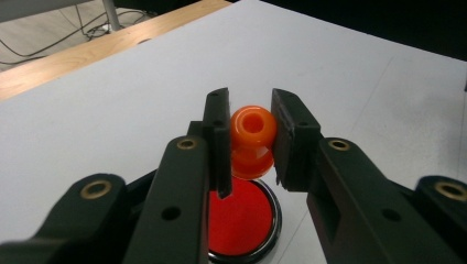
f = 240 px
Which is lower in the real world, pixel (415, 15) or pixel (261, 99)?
Pixel (261, 99) is lower.
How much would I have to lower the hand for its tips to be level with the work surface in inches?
I'd estimate 3.5in.
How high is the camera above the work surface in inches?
It's 6.5in up.
